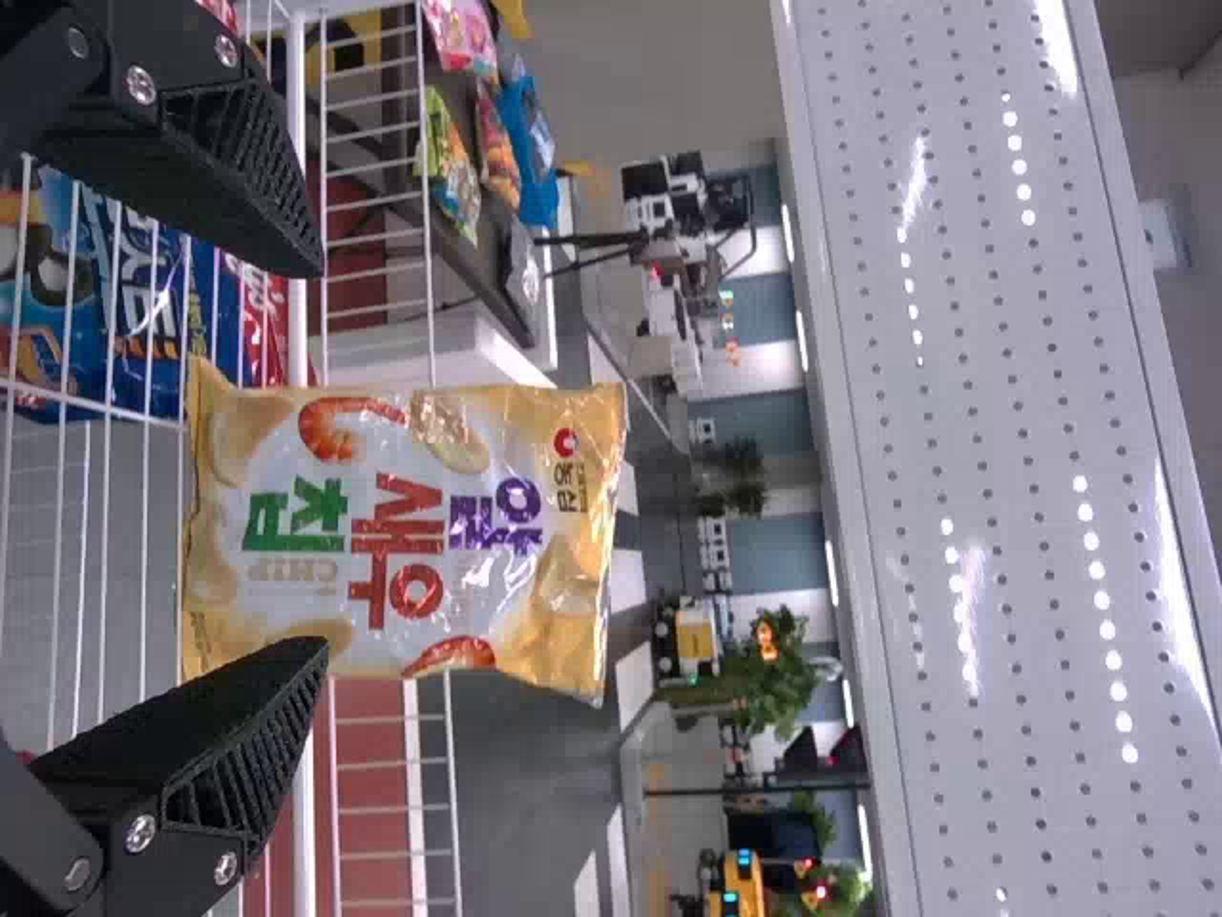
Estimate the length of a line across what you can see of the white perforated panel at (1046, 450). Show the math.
Physical size: about 19.2 cm
Opposite edges: (827, 483), (1186, 430)
Size in the image = sqrt((1186 - 827)^2 + (483 - 430)^2) = 363 px
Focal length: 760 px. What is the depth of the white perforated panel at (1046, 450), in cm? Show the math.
Depth = focal length * physical size / size in the image = 760 * 19.2 / 363 = 40.2 cm
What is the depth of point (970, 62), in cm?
45.0
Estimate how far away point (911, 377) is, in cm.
42.2
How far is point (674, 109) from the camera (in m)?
2.275
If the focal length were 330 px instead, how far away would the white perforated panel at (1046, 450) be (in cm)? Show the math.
Depth = focal length * physical size / size in the image = 330 * 19.2 / 363 = 17.5 cm
